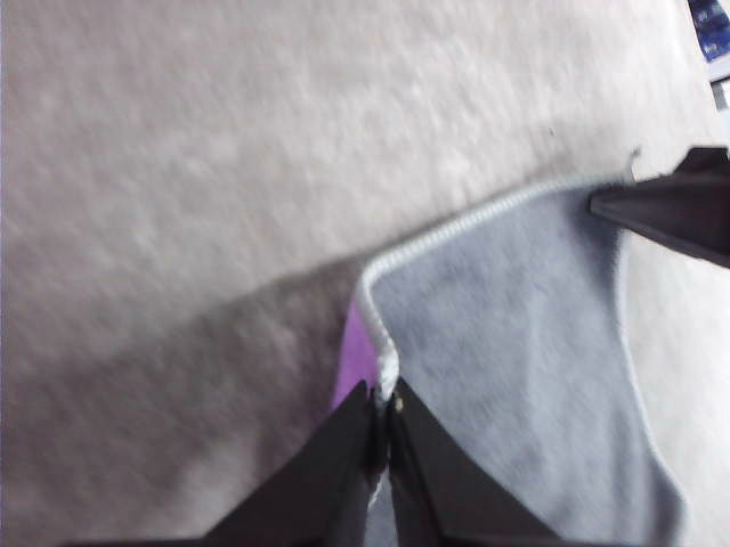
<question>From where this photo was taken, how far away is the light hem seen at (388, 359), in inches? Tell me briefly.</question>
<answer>Estimated at 4.7 in.</answer>
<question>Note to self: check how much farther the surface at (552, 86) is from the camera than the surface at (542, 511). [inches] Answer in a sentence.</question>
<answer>It's 3.3 in farther away.</answer>
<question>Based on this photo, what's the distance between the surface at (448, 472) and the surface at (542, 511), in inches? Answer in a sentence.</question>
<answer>My estimate is 6.2 in.</answer>
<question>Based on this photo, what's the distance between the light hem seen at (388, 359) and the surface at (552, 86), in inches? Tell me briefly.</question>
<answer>Estimated: 9.5 in.</answer>
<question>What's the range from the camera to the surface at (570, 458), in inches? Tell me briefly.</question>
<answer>Depth: 9.4 in.</answer>
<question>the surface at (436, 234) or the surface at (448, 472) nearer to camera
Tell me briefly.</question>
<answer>Looks like the surface at (448, 472).</answer>
